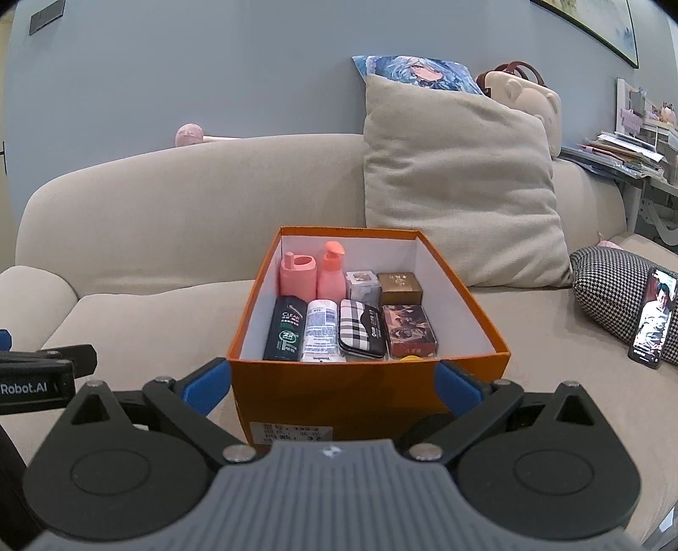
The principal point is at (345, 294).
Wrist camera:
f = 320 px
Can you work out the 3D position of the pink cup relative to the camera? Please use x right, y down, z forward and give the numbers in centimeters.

[-5.6, -1.7, 40.1]

